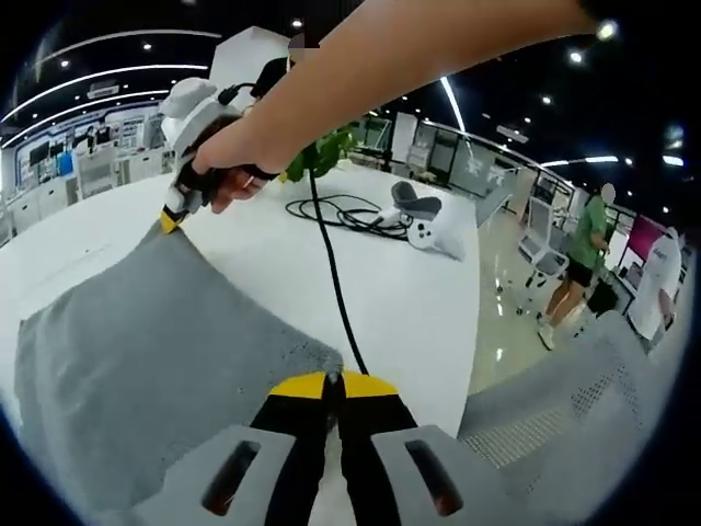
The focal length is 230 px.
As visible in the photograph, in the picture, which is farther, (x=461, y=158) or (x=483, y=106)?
(x=461, y=158)

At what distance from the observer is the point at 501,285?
2.30m

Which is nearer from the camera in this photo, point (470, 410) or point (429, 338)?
point (470, 410)

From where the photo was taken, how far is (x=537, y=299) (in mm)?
2132

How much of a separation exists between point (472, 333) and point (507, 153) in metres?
6.22

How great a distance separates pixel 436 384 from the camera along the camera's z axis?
0.20 metres

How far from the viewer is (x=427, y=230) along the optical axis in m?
0.47

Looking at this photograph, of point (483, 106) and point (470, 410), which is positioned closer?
point (470, 410)

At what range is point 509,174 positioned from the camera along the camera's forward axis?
4361 mm

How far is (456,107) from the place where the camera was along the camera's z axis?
154.57 inches

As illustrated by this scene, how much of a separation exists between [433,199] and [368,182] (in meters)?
0.54

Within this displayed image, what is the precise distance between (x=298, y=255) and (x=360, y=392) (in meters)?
0.30

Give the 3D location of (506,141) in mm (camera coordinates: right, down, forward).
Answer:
(4043, -3110, 4042)

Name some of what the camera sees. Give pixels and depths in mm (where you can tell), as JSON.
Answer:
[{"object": "white controller", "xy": [432, 236], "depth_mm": 462}, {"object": "black cable", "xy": [333, 269]}, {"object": "potted plant", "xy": [323, 148], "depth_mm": 508}, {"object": "person", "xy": [581, 246]}, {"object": "grey mesh chair", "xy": [559, 429]}, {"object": "grey towel", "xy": [153, 340]}]

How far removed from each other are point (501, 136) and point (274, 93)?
6386 millimetres

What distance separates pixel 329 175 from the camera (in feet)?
3.40

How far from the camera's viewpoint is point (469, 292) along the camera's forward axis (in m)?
0.37

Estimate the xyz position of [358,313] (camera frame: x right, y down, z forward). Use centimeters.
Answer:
(1.9, 5.6, 28.1)
